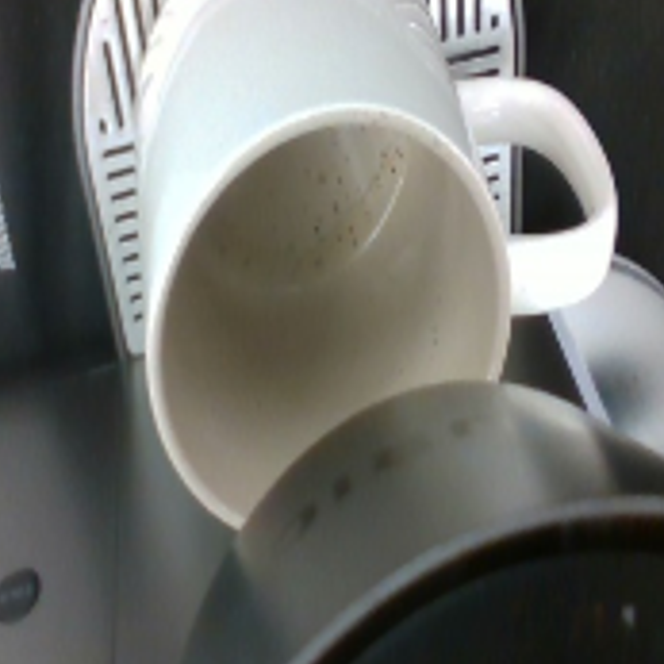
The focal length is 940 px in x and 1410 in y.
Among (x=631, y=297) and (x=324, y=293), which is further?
(x=631, y=297)

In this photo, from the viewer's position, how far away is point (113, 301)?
33.7 centimetres

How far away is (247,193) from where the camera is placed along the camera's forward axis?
1.039 feet

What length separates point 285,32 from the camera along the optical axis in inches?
9.63

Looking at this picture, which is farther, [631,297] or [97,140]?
[631,297]

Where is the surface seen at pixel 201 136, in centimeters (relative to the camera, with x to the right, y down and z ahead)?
(-3.3, -3.3, 23.4)

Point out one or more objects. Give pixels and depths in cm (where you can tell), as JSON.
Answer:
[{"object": "machine", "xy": [497, 569]}, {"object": "slotted tray", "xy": [113, 128], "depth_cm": 30.6}]

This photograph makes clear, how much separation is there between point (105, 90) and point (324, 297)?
8.5cm

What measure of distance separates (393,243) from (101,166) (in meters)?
0.099

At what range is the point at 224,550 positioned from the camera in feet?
0.937

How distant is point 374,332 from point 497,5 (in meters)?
0.082

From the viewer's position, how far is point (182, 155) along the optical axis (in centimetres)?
23.8

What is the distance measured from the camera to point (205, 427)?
0.877ft

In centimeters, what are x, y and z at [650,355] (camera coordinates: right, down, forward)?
(12.0, 0.6, 36.1)

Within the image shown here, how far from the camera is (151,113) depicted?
280 millimetres

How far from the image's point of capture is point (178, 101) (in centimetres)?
25.7

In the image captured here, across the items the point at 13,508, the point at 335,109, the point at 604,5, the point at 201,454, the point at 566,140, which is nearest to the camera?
the point at 335,109

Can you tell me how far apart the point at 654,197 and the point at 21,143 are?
23.9 centimetres
